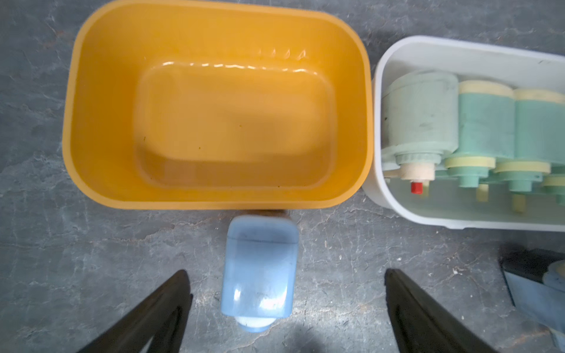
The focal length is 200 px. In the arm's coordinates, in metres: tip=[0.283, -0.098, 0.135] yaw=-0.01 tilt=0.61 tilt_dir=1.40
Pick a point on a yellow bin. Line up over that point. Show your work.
Yellow bin: pixel (218, 109)
Spot straight below the gripper: (278, 256)
Error right in the image ≈ -0.062 m
Error up in the image ≈ 0.131 m
Image right, in the arm's axes = (cos(yaw), sin(yaw)) = (cos(-0.01), sin(-0.01)) = (1.000, -0.010)
Image up, in the arm's axes = (-sin(yaw), cos(yaw)) = (0.010, 1.000)
Move = error right * image right + error up * image up = -0.062 * (1.000, -0.010) + 0.131 * (0.010, 1.000) = (-0.061, 0.132) m
New position = tip + move = (0.283, -0.098) + (-0.061, 0.132) = (0.222, 0.034) m
Length of the move = sqrt((-0.061)^2 + 0.132^2) = 0.145 m
Lined up already (within 0.02 m)? 0.145 >= 0.02, so no
